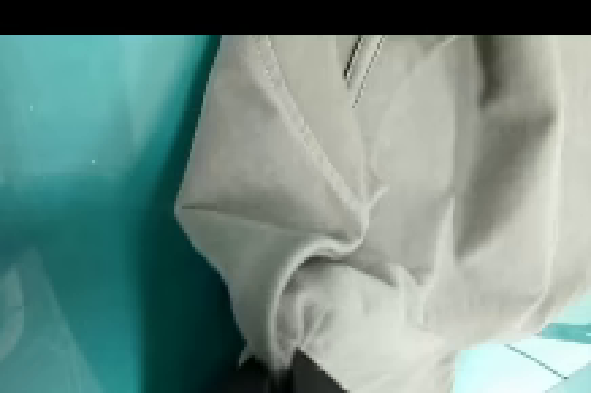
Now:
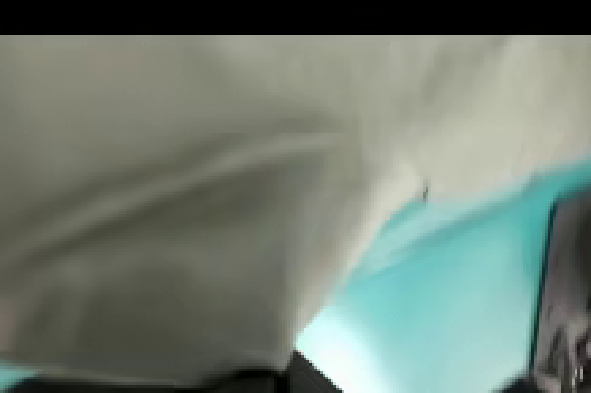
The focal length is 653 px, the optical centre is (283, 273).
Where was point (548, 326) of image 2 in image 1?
out of view
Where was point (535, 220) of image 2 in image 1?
out of view
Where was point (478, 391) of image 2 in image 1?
out of view
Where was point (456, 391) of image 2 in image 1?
out of view
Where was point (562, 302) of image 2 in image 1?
out of view
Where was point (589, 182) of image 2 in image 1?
out of view
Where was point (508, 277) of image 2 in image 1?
out of view
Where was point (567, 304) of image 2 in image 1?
out of view
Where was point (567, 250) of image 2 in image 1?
out of view
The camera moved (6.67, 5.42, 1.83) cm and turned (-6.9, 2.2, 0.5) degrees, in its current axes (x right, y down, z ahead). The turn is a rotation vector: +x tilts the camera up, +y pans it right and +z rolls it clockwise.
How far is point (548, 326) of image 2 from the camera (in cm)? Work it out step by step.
In image 1: out of view, so can't triangulate
Depth by eye ≈ 60.2 cm
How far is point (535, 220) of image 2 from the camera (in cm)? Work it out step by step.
In image 1: out of view, so can't triangulate
Depth by eye ≈ 54.1 cm
